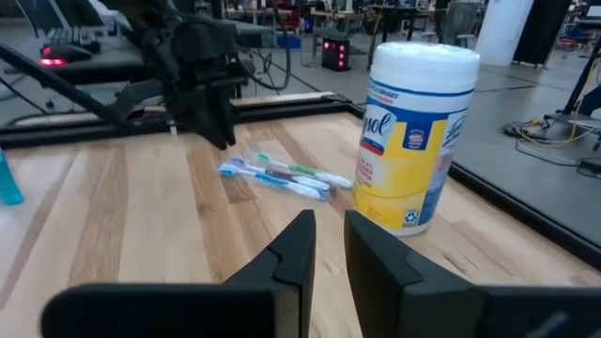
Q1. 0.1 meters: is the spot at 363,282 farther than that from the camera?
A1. No.

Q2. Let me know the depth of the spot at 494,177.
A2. 2.28 meters.

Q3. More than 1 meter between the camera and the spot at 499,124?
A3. Yes.

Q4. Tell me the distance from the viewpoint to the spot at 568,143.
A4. 2.87 meters.

